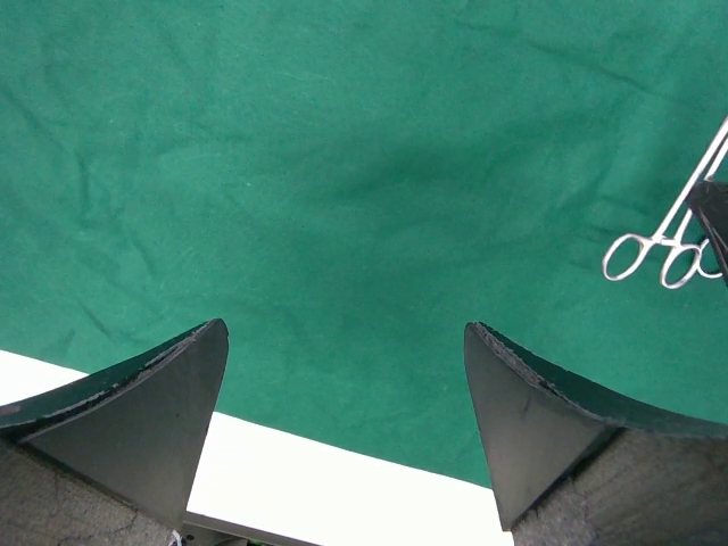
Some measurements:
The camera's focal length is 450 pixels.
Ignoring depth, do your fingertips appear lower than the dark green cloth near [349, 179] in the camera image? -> yes
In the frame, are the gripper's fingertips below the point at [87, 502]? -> no
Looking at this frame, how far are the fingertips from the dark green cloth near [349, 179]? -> 5.7 in
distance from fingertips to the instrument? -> 10.2 in
